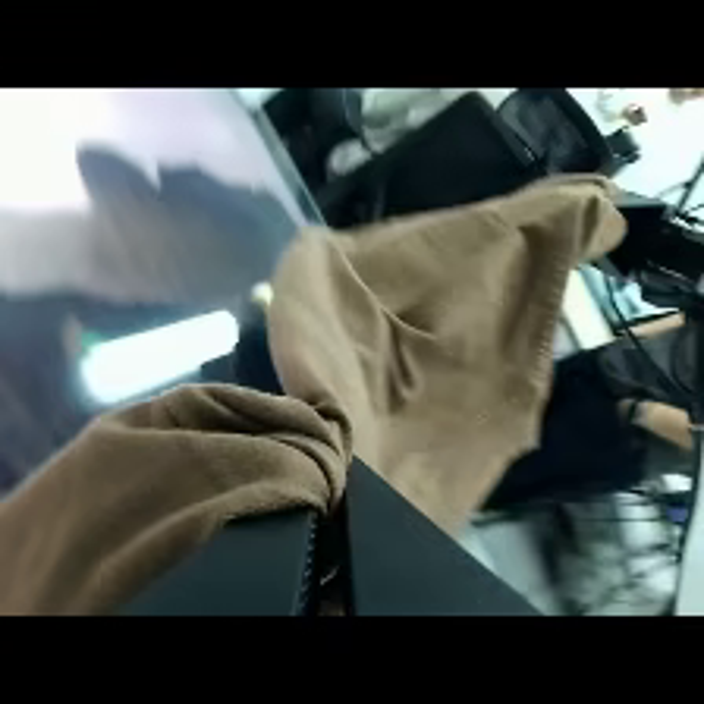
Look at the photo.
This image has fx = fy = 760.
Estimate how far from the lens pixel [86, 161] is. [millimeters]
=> 851
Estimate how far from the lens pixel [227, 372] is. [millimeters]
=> 894
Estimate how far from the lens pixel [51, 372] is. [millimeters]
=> 683
